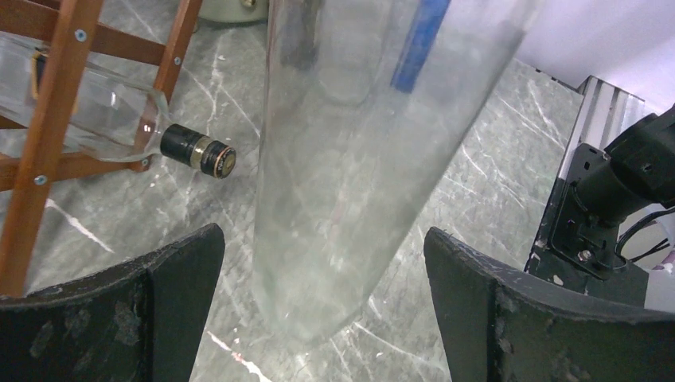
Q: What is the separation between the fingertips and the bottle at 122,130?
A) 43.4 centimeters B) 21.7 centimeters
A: B) 21.7 centimeters
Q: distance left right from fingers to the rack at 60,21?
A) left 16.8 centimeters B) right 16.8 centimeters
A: A) left 16.8 centimeters
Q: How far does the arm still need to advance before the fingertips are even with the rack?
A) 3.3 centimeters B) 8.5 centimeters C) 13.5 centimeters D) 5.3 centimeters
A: C) 13.5 centimeters
